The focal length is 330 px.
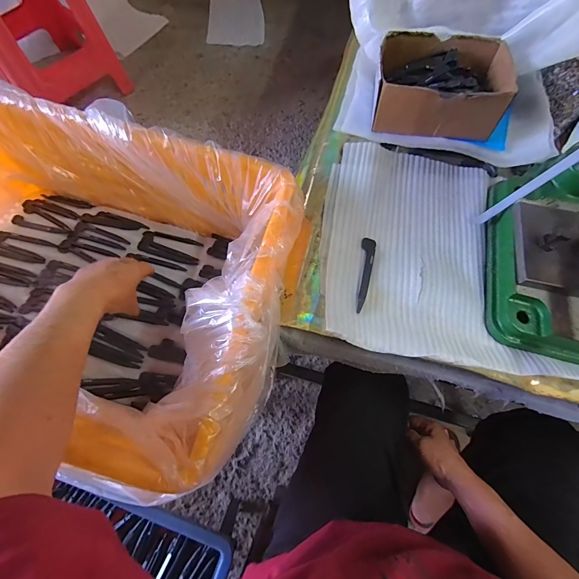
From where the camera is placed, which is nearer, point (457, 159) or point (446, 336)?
point (446, 336)

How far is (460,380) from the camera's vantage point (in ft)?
1.128

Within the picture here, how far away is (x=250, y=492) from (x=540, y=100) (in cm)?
87.7

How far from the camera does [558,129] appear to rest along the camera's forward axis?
1.415 ft

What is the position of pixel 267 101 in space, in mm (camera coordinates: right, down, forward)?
(-81, -682, 1184)

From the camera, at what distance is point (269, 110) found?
1174 mm

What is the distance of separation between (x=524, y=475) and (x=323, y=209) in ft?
1.746

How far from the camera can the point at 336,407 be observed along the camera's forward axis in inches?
16.99

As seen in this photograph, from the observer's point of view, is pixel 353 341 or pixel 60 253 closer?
pixel 353 341

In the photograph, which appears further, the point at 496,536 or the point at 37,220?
the point at 37,220

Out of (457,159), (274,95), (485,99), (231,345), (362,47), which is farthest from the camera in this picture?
(274,95)

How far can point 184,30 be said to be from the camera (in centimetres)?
126.3

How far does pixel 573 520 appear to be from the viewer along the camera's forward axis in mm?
480

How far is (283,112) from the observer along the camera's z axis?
117.4cm

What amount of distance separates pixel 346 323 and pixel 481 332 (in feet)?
0.482

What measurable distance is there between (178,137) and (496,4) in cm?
44.3

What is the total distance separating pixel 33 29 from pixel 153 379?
4.419 feet

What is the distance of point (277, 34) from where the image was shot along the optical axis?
1.265 meters

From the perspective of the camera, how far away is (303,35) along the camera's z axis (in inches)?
50.87

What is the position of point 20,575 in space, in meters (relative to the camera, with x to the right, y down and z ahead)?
(-0.121, 0.128, 0.146)

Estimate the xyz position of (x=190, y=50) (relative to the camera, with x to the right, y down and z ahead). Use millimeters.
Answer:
(-372, -899, 1228)

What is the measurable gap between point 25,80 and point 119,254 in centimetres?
80.3

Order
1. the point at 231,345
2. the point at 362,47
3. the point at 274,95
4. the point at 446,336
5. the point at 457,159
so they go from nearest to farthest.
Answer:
1. the point at 231,345
2. the point at 446,336
3. the point at 457,159
4. the point at 362,47
5. the point at 274,95
